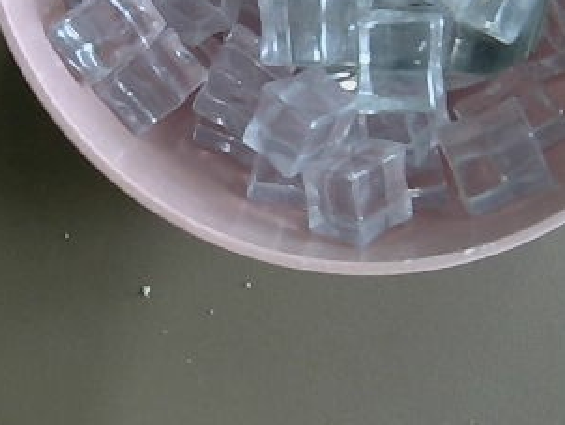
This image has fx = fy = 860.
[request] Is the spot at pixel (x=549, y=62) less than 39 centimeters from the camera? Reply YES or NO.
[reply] YES
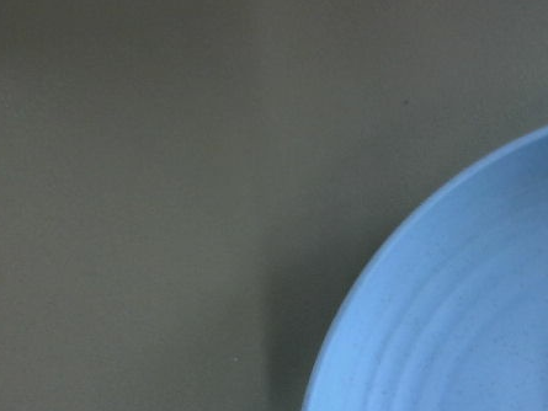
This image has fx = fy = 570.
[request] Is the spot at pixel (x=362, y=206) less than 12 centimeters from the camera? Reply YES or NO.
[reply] NO
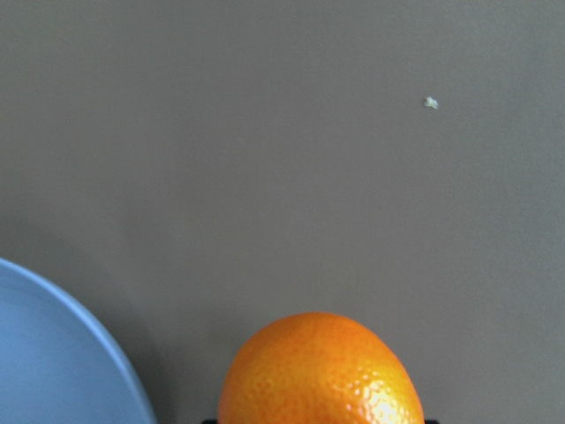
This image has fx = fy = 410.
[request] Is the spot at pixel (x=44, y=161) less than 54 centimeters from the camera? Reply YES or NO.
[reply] YES
